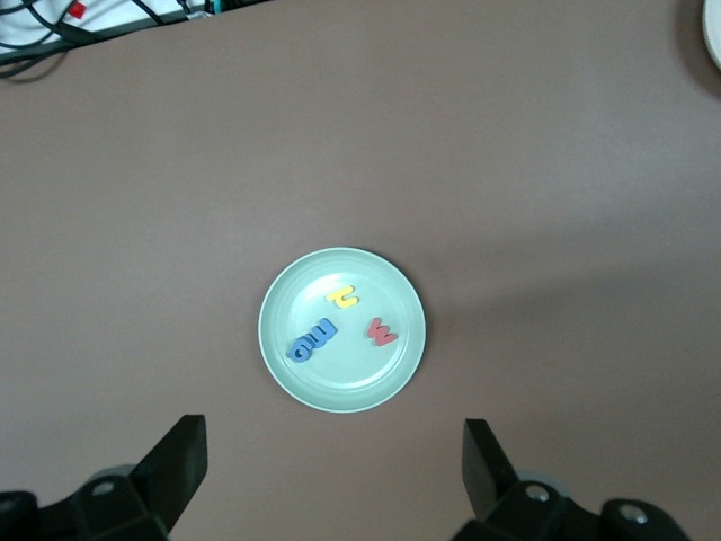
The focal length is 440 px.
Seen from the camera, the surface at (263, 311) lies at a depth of 52.1 centimetres.
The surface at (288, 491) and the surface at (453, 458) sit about 21.6 centimetres from each other.
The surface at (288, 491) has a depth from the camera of 56.2 centimetres.
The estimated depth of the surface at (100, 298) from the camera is 55.5 centimetres.
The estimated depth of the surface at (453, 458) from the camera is 55.2 centimetres.
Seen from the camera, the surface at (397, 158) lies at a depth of 53.2 centimetres.
